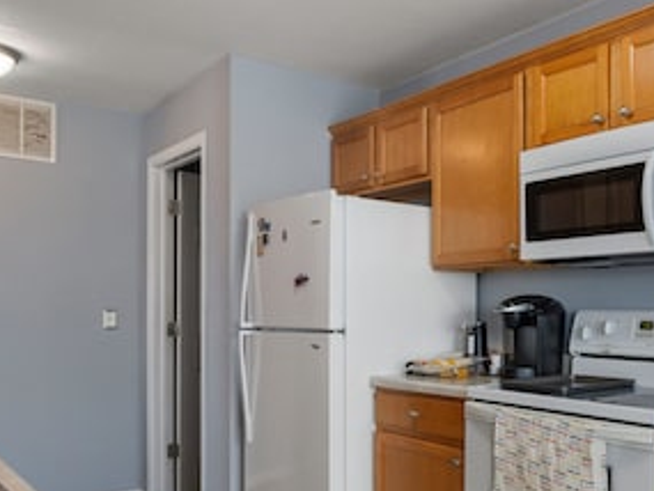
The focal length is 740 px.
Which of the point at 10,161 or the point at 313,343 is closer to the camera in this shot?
the point at 313,343

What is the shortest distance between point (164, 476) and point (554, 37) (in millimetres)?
3340

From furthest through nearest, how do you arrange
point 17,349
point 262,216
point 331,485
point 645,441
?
1. point 17,349
2. point 262,216
3. point 331,485
4. point 645,441

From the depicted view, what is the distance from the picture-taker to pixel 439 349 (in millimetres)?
3240

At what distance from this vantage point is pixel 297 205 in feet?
10.6

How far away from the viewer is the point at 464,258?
119 inches

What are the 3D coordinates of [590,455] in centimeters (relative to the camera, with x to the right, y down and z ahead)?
(74, 59, 196)

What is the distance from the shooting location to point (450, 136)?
313 cm

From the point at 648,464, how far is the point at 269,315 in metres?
1.91

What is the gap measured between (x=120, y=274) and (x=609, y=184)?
10.8 feet

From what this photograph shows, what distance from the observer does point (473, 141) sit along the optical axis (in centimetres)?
301

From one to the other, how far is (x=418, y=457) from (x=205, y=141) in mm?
2105

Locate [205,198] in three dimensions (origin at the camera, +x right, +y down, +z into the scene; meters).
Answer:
(-0.60, -0.23, 4.04)

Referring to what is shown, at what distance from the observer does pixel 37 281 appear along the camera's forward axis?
4573 mm

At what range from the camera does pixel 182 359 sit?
4.76 metres

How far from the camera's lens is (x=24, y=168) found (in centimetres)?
458

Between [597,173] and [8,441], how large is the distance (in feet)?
11.8

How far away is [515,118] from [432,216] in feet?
1.99

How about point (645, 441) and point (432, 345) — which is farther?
point (432, 345)

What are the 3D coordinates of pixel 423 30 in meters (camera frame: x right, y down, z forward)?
(0.44, -0.95, 3.36)

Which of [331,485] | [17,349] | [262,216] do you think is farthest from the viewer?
[17,349]

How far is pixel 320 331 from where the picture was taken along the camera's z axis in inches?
120

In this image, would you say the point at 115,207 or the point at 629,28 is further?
the point at 115,207
